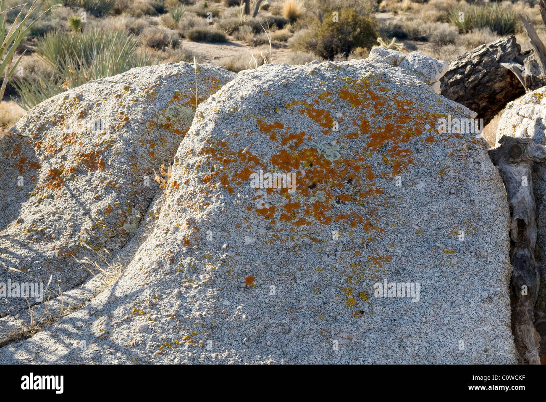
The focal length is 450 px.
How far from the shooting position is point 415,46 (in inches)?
611

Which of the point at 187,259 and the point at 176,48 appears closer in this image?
the point at 187,259

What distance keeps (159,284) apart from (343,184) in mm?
1502

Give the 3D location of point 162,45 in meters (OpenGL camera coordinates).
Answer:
(-3.62, 5.11, -14.89)

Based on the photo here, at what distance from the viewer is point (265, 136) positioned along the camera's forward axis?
353 cm

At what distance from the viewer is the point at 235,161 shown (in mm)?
3445

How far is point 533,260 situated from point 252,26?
644 inches

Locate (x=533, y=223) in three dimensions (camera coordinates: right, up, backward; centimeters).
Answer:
(193, -16, -336)

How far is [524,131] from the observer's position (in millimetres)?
4059

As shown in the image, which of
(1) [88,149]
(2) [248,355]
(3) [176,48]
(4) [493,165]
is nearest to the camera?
(2) [248,355]

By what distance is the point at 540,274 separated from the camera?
11.0 feet

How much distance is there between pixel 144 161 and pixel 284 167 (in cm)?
134

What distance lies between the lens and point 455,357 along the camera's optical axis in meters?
2.80

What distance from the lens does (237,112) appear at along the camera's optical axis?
3.66 metres

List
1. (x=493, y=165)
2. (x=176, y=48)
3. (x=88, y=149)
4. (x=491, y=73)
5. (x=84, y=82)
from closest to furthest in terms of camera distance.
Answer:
(x=493, y=165) → (x=88, y=149) → (x=491, y=73) → (x=84, y=82) → (x=176, y=48)

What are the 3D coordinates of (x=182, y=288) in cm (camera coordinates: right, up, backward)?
(-62, -60, -310)

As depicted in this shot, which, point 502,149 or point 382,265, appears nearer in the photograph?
point 382,265

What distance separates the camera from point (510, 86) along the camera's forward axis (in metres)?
5.51

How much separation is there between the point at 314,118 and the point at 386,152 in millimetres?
627

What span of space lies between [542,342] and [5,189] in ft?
15.6

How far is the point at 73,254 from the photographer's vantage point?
3699mm

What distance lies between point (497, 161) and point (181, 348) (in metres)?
2.87

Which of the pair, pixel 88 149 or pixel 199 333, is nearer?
pixel 199 333
